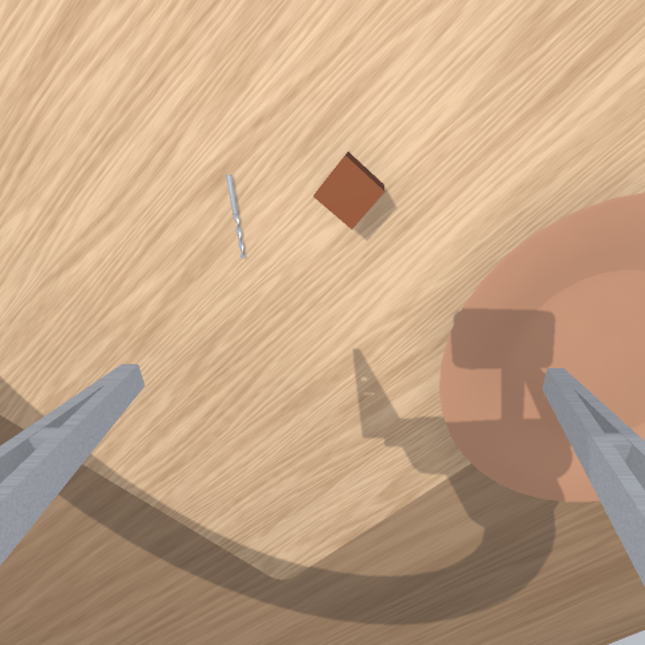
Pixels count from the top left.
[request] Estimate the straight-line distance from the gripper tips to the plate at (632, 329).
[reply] Distance is 25.7 cm.
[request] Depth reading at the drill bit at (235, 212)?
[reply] It's about 25.0 cm away.
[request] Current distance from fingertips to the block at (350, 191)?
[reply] Looks like 14.3 cm.
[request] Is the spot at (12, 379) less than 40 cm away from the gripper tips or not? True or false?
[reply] true
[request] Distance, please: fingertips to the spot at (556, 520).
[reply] Looks like 36.0 cm.
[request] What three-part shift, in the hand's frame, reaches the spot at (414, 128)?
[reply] Move the gripper 2.7 cm to the right, 4.9 cm up and 17.1 cm forward.
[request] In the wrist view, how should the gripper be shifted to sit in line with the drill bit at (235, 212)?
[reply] The move is 7.8 cm to the left and 0.3 cm up.
